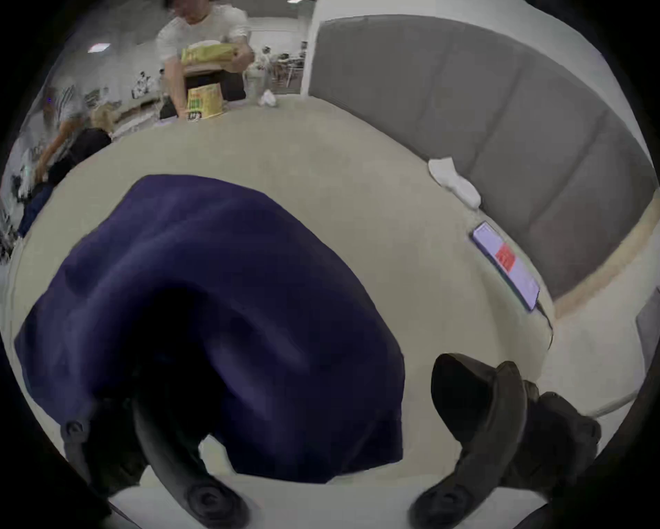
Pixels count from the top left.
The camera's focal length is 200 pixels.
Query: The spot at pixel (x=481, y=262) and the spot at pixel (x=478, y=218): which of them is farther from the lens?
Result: The spot at pixel (x=478, y=218)
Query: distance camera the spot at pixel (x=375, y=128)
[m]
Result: 0.434 meters
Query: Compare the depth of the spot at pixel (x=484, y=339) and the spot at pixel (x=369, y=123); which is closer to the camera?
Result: The spot at pixel (x=484, y=339)
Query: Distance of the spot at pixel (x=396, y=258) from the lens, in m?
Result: 0.194 meters
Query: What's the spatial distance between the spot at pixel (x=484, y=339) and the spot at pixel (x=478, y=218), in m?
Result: 0.224 meters
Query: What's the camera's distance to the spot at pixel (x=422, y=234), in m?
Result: 0.221 meters
